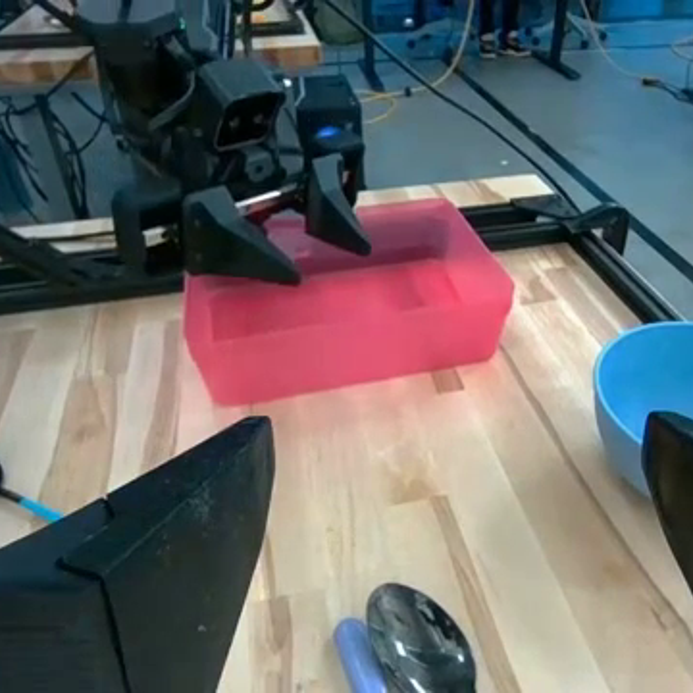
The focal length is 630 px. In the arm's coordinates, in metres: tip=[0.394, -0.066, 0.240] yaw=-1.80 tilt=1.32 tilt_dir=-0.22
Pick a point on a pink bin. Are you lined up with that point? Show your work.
Pink bin: at (372, 337)
Spot straight below the gripper: below the image
Error right in the image ≈ -0.051 m
Error up in the image ≈ 0.310 m
Image right, in the arm's axes = (cos(yaw), sin(yaw)) = (cos(-1.80), sin(-1.80)) = (-0.227, -0.974)
Image up, in the arm's axes = (-sin(yaw), cos(yaw)) = (0.974, -0.227)
Move = error right × image right + error up × image up = -0.051 × (-0.227, -0.974) + 0.310 × (0.974, -0.227) = (0.314, -0.021) m
Goal = tip + move = (0.394, -0.066) + (0.314, -0.021) = (0.708, -0.087) m
Length of the move = √(0.314² + (-0.021)²) = 0.315 m
Lined up (within 0.02 m)? 0.315 ≥ 0.02, so no
